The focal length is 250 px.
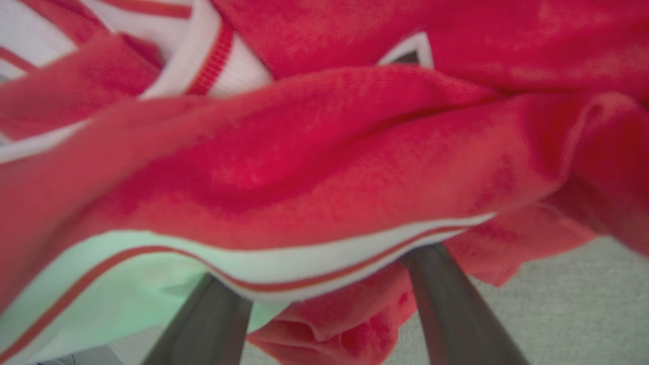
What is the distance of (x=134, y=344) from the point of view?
0.451 feet

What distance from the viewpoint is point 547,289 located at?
0.083m

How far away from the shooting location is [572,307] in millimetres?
79

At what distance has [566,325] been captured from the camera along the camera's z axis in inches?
3.15
